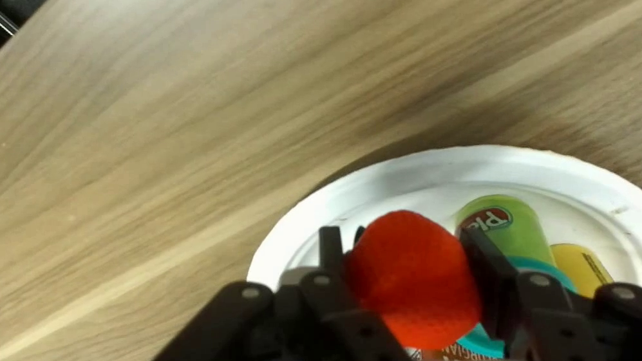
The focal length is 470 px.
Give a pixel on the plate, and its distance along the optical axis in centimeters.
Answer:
(366, 183), 19.6 centimeters

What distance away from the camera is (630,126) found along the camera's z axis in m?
0.193

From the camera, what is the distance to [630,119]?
0.191 meters

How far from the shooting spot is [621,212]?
0.635 feet

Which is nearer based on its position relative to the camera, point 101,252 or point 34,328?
point 101,252

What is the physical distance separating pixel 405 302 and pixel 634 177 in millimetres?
133

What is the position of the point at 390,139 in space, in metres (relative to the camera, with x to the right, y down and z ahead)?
(0.030, -0.018, 0.207)

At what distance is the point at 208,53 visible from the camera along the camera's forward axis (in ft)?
0.632

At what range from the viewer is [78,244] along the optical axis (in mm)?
262

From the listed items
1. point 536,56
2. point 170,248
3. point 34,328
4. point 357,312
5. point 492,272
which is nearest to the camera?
point 357,312

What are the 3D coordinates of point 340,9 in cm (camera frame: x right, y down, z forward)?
(0.7, -6.4, 17.8)

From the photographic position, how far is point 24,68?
0.672ft

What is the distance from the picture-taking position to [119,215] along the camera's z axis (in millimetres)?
246

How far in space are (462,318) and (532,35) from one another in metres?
0.107

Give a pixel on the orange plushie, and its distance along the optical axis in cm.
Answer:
(414, 279), 14.4 cm

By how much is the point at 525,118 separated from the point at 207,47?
0.435 ft

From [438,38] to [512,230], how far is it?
0.080 metres

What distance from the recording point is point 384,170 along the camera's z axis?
0.630ft

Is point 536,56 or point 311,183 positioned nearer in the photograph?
point 536,56
